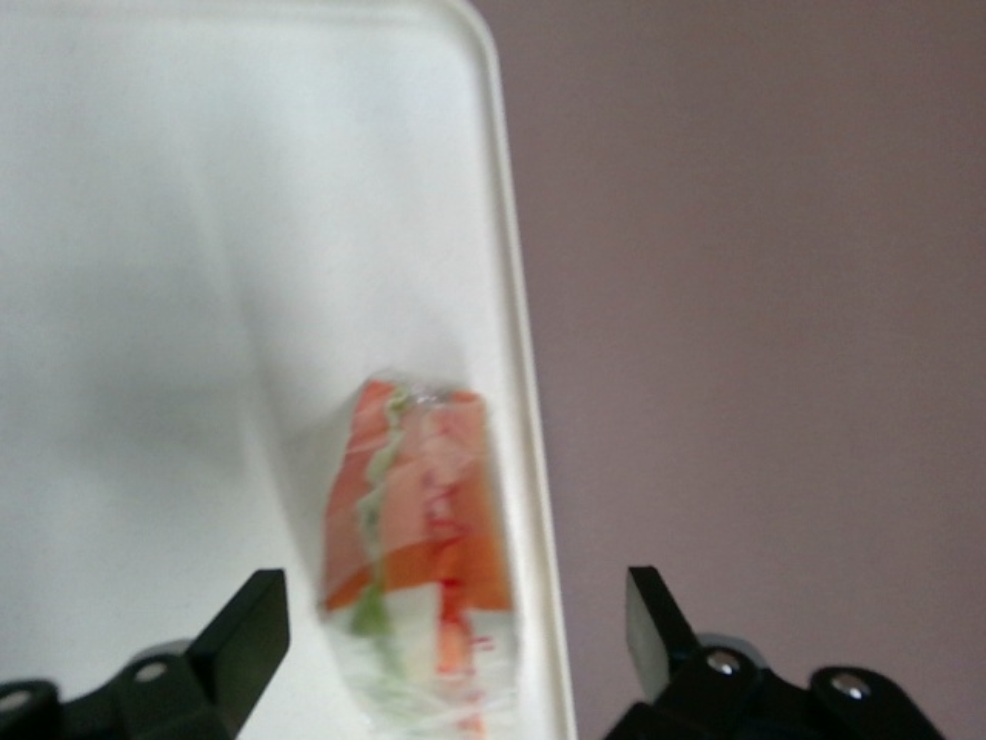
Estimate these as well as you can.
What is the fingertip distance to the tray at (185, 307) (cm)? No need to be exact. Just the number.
14
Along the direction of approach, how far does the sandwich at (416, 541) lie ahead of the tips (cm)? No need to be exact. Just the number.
3
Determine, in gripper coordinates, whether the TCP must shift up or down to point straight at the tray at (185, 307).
up
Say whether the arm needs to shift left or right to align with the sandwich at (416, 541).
left
